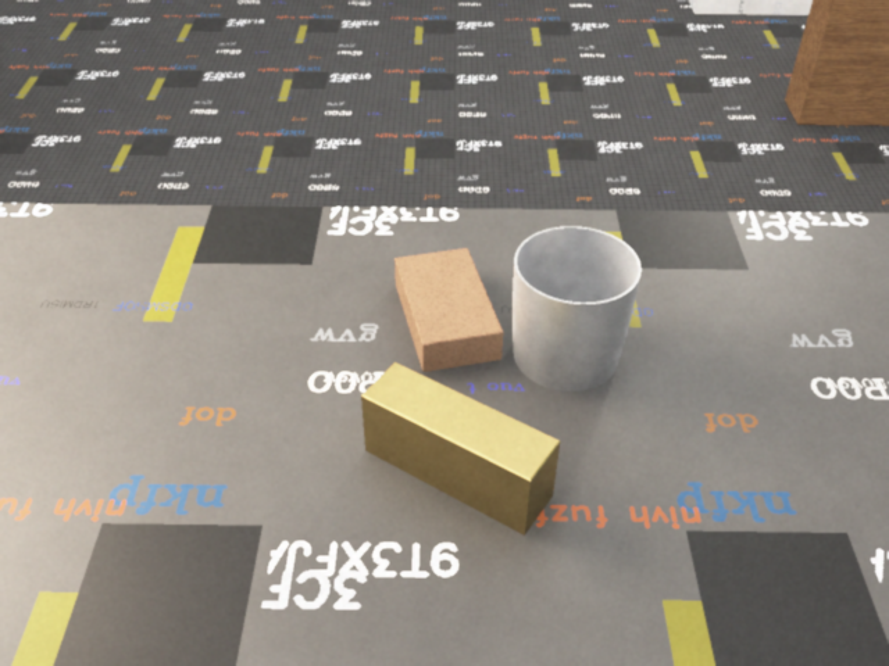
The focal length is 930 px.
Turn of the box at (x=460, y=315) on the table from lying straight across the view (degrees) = 77 degrees
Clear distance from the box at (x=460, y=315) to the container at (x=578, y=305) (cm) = 0.8 centimetres
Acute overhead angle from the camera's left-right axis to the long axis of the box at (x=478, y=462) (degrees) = 34 degrees
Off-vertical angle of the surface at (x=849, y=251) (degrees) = 90 degrees
